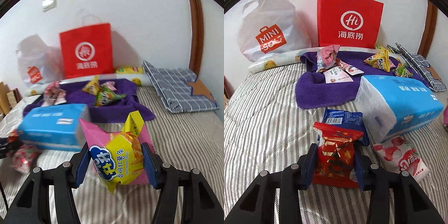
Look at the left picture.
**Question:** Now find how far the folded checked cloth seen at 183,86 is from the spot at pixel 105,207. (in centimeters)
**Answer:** Approx. 44.1 centimeters.

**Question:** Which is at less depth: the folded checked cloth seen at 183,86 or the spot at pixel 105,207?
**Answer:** The spot at pixel 105,207.

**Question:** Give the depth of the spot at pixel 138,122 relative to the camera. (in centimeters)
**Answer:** Approx. 12.7 centimeters.

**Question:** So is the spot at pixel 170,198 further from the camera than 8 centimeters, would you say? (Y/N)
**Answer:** N.

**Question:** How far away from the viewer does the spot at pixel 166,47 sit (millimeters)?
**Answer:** Approx. 437 millimeters.

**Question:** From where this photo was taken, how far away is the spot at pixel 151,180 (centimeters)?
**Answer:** Approx. 6.8 centimeters.

